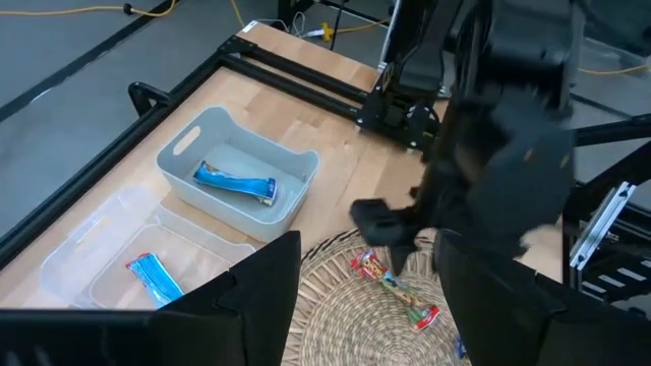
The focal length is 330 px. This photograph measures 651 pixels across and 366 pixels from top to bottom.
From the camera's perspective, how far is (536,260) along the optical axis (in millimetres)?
534

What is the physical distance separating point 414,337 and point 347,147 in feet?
1.07

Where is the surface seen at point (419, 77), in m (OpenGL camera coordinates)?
(0.147, 0.175, -0.529)

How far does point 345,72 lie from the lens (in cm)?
71.3

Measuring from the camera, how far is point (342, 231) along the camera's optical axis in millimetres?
508

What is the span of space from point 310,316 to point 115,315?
42.2 centimetres

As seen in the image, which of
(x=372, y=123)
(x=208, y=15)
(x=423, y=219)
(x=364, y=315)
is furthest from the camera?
(x=208, y=15)

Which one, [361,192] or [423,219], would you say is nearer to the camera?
[423,219]

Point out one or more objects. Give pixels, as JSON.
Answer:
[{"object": "clear bin", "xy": [121, 253]}]

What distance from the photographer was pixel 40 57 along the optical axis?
1738 mm

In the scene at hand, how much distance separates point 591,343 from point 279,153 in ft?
1.61

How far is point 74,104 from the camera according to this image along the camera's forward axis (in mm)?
1599

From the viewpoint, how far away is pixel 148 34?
6.465ft

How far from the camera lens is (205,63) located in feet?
2.11

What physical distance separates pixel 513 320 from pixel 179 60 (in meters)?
2.16

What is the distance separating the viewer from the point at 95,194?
1.554 ft

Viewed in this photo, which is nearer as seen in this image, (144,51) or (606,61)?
(144,51)

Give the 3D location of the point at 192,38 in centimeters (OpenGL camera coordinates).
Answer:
(-83.3, 91.2, -200.8)
